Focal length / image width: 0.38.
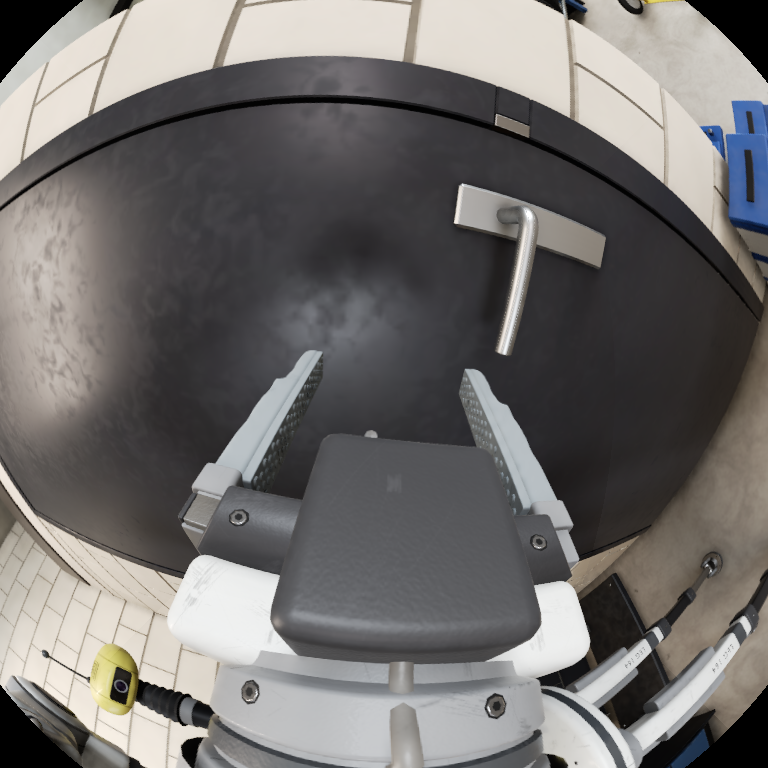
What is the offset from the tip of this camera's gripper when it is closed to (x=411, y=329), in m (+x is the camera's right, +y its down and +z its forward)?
(0.023, -0.049, 0.128)

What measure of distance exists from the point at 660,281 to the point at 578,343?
19.8 centimetres

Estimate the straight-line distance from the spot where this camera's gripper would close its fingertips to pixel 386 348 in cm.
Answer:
13.9

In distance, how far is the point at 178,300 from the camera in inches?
9.92

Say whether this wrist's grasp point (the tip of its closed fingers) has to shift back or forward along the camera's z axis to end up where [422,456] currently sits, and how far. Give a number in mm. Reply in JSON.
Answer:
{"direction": "back", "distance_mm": 121}

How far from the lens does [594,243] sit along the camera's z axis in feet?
0.835

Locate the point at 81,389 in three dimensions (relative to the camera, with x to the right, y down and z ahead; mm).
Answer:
(-463, 8, 279)

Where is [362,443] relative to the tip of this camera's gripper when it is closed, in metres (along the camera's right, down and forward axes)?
(-0.009, 0.016, -0.120)

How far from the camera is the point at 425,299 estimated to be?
0.283 meters

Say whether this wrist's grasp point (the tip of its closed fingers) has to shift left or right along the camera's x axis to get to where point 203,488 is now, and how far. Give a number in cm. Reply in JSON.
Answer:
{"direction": "left", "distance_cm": 5.4}

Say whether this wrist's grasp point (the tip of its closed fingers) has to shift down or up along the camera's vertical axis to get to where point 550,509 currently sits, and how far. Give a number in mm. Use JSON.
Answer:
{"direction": "down", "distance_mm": 44}

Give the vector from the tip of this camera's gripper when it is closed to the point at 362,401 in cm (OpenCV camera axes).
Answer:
(-2.9, 2.6, 16.3)

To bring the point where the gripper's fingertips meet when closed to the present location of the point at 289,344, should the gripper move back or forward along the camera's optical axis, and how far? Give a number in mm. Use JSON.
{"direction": "forward", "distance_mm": 123}

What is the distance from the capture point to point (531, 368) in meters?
0.333

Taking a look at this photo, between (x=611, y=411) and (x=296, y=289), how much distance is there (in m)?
0.502

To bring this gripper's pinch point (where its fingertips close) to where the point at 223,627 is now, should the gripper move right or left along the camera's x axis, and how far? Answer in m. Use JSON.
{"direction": "left", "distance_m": 0.032}

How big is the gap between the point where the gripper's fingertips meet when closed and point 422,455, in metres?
0.122

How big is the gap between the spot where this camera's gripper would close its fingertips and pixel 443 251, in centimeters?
16.1

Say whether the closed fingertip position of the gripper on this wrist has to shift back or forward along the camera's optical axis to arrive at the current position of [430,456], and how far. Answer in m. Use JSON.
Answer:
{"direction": "back", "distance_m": 0.121}

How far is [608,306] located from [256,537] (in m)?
0.429
